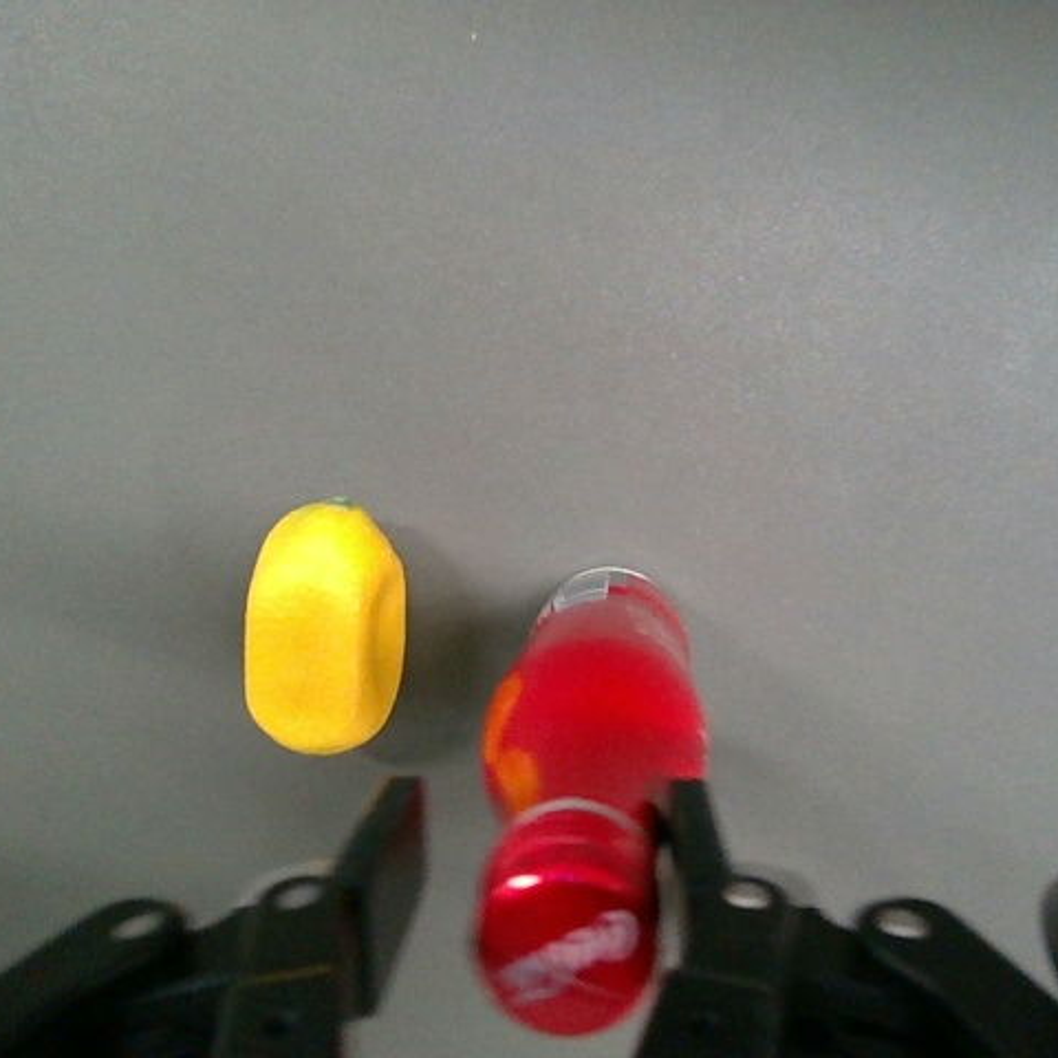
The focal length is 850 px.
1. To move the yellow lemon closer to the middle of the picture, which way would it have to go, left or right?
Right
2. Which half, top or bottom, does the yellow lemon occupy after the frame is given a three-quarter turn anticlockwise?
Top
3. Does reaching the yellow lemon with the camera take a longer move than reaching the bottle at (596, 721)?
Yes
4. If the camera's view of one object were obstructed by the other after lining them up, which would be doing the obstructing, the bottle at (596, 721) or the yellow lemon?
The bottle
